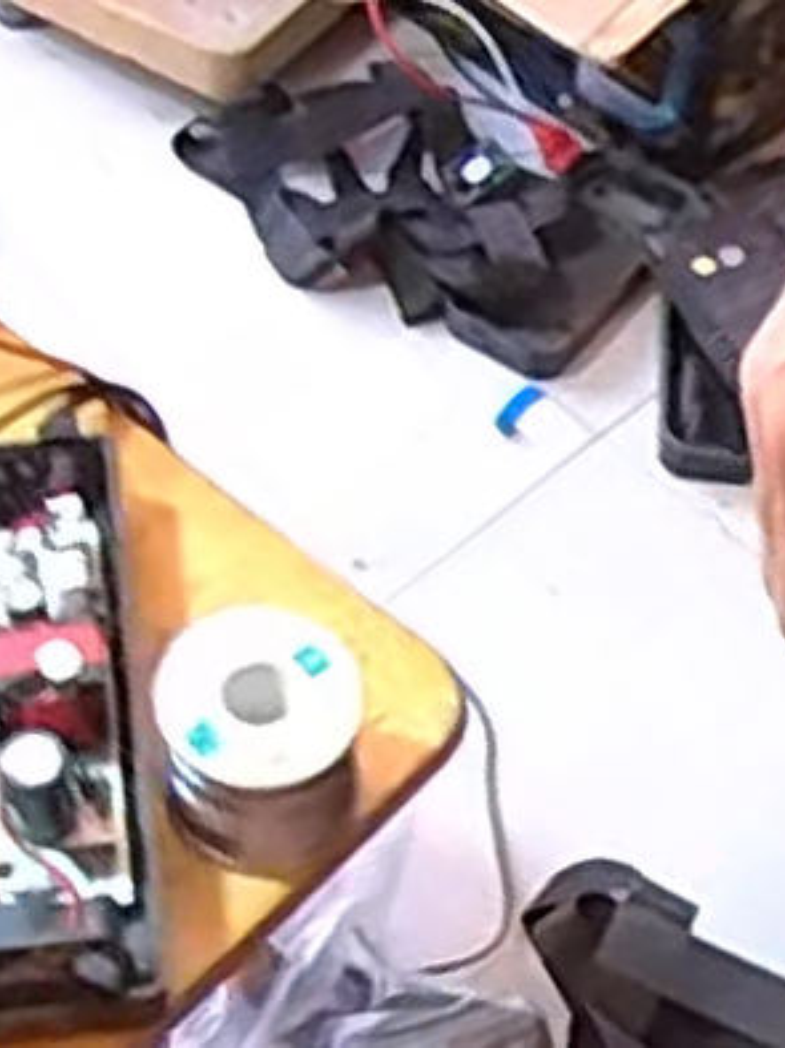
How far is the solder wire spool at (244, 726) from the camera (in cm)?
48.9
